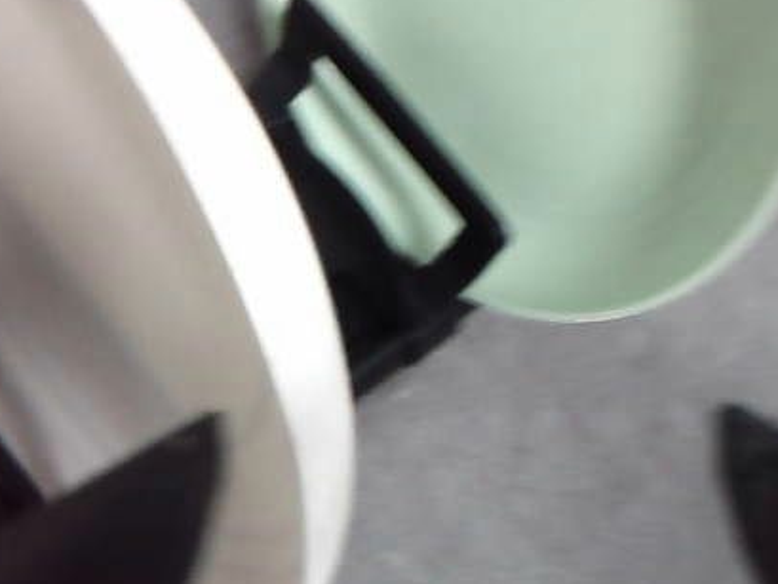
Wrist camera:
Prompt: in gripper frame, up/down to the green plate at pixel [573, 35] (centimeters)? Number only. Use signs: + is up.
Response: 4.3

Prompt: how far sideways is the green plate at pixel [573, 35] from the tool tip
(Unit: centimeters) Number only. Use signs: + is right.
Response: 3.0

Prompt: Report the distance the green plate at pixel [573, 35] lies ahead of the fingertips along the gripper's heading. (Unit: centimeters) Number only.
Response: 17.0

